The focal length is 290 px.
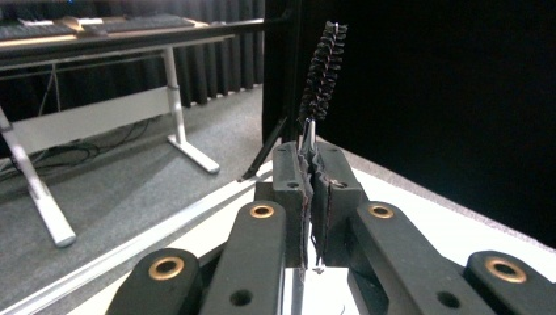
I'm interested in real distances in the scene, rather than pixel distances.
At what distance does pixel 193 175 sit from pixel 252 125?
2.312 ft

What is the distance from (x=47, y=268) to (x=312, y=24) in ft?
4.625

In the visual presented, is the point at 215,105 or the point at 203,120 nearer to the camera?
the point at 203,120

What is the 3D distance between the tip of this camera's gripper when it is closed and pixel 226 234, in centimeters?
39.2

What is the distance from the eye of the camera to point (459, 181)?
88.6 cm

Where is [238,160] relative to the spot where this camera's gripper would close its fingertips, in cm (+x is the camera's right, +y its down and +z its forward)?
(-25.5, 0.9, 163.7)

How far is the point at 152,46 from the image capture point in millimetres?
897

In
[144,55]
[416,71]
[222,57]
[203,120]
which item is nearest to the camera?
[416,71]

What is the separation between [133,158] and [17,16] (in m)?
0.846

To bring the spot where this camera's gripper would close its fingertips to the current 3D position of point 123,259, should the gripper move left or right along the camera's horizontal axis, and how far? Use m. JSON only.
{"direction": "left", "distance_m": 0.617}

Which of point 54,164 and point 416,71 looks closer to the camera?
point 416,71

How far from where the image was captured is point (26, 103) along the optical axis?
4.996 ft

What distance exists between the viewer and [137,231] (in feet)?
4.095

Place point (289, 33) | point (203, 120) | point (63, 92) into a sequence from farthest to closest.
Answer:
1. point (203, 120)
2. point (63, 92)
3. point (289, 33)

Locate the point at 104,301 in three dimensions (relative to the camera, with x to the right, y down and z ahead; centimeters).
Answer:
(-21.7, 17.9, 35.3)

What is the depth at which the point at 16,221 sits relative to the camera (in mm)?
1270

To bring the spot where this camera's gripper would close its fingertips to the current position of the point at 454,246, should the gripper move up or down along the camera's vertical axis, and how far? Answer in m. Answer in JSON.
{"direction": "down", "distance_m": 0.132}

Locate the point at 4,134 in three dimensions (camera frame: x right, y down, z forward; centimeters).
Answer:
(-110.7, -9.5, 114.6)

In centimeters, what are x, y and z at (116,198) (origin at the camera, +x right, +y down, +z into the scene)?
(-81.0, 20.3, 141.6)

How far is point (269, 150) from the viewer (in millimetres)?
1547

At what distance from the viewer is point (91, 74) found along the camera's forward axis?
167.8cm

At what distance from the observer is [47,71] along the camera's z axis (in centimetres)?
152.2

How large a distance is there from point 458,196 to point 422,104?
0.315 meters

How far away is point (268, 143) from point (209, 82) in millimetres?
1190

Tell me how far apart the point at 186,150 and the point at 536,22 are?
5.245ft

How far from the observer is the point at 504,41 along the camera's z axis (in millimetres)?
700

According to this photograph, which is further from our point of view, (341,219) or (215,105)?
(215,105)
